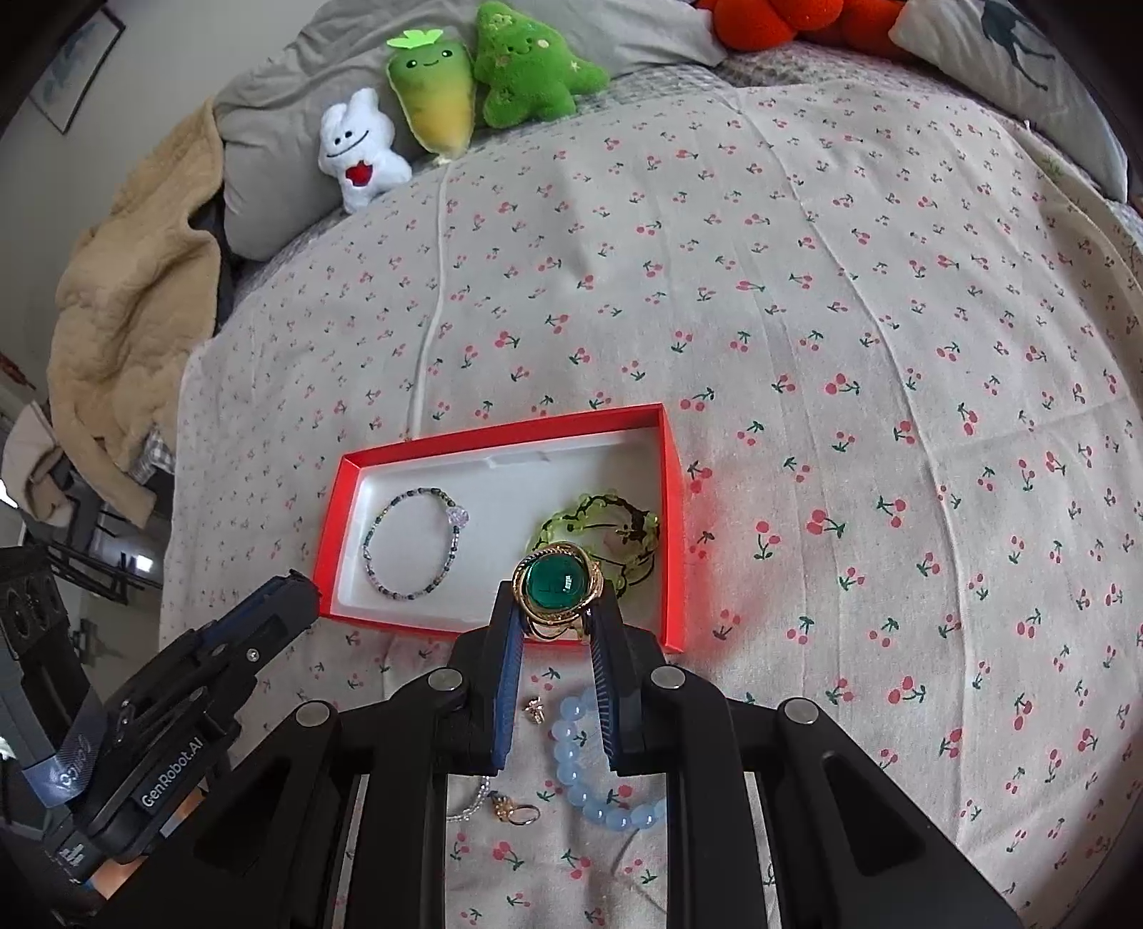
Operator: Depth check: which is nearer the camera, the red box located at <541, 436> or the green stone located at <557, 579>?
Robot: That would be the green stone.
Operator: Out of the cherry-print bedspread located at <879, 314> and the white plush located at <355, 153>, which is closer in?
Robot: Looks like the cherry-print bedspread.
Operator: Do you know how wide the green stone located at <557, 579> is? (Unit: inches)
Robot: Roughly 0.6 in.
